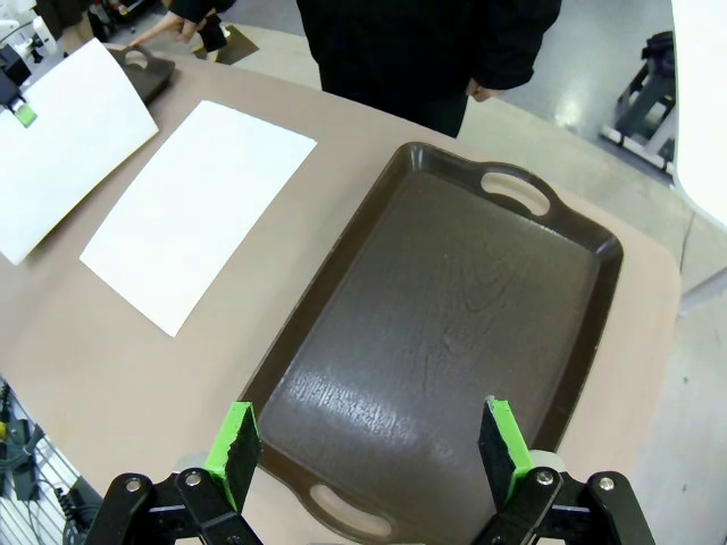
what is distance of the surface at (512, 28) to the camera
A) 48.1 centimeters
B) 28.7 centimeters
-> A) 48.1 centimeters
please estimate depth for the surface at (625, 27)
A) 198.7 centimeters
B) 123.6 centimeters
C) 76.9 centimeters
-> A) 198.7 centimeters
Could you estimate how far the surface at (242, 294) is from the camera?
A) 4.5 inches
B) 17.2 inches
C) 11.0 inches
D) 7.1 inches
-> B) 17.2 inches
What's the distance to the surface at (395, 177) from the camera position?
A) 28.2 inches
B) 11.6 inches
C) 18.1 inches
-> C) 18.1 inches
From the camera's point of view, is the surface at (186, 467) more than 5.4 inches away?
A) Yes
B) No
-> B) No
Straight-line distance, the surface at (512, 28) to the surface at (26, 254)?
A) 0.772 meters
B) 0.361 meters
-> A) 0.772 meters
